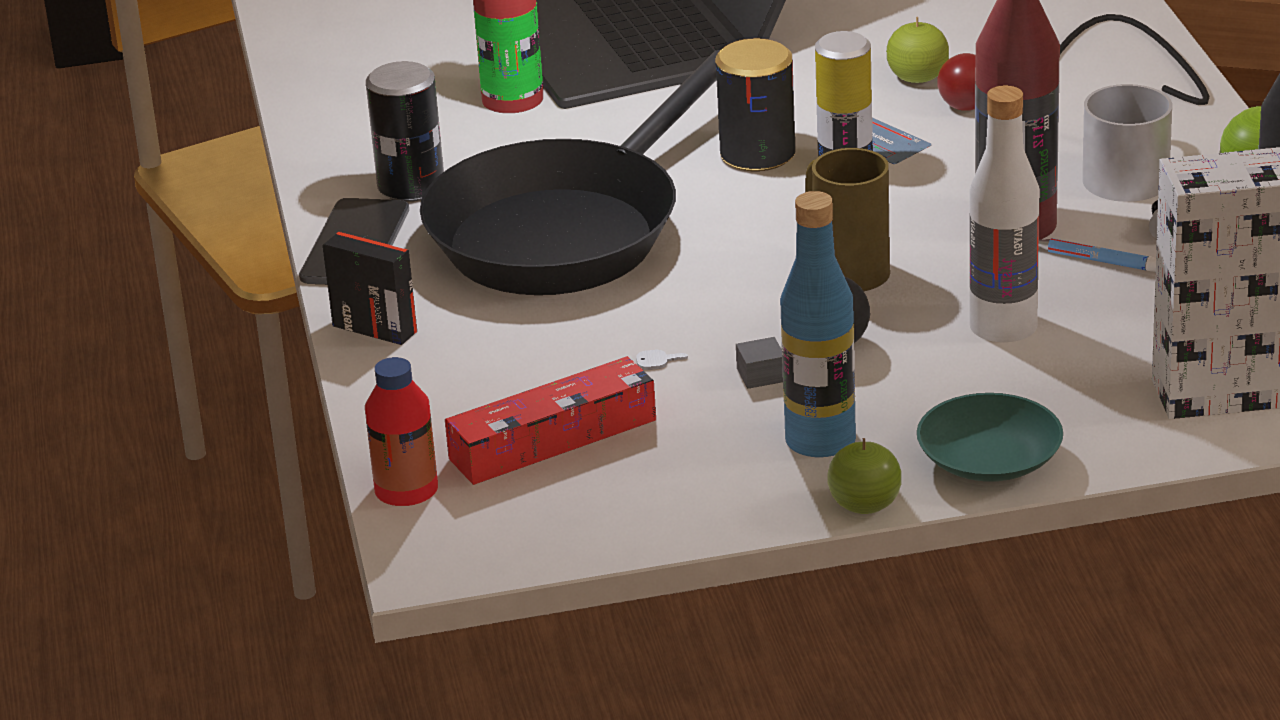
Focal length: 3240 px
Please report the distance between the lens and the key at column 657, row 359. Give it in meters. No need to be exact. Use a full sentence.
The scene depth at the key at column 657, row 359 is 2.9 metres.
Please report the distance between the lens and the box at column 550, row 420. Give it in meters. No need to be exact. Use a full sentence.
The scene depth at the box at column 550, row 420 is 2.7 metres.
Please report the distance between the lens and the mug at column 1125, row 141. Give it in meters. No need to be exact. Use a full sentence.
The scene depth at the mug at column 1125, row 141 is 3.0 metres.
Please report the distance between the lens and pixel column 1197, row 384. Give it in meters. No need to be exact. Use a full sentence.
The scene depth at pixel column 1197, row 384 is 2.7 metres.
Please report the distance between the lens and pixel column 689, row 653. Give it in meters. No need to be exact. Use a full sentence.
The scene depth at pixel column 689, row 653 is 4.0 metres.
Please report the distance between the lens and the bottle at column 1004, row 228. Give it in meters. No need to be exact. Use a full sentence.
The scene depth at the bottle at column 1004, row 228 is 2.8 metres.
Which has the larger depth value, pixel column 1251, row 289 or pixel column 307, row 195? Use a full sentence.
Of pixel column 1251, row 289 and pixel column 307, row 195, the more remote from the camera is pixel column 307, row 195.
